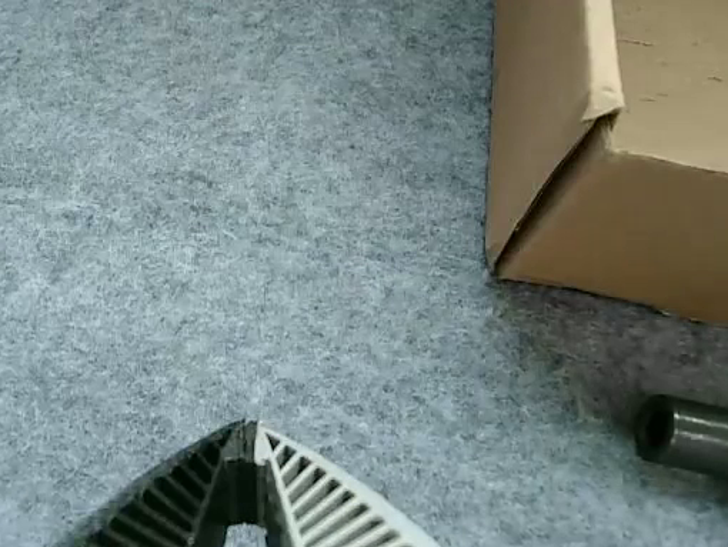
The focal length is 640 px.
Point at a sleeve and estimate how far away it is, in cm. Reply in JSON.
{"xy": [687, 433], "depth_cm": 15.6}
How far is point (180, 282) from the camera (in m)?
0.183
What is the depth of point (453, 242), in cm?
19.3
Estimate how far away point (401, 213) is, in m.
0.196
